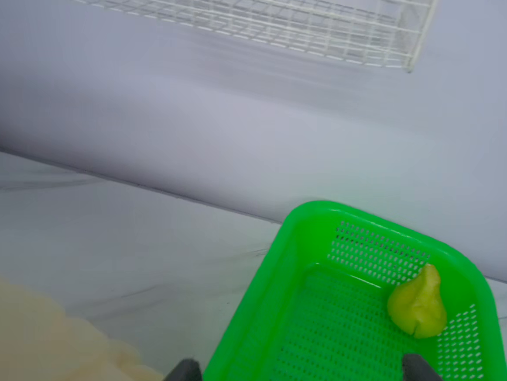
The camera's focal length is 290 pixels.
1. Suppose another picture is butted against this photo's right edge. Is the yellow fruit at (414, 304) nearer that shared border than the opposite edge?
A) yes B) no
A) yes
2. To separate the yellow fruit at (414, 304) from the gripper, is it good advice to move the yellow fruit at (414, 304) toward the camera image's right?
A) yes B) no
A) yes
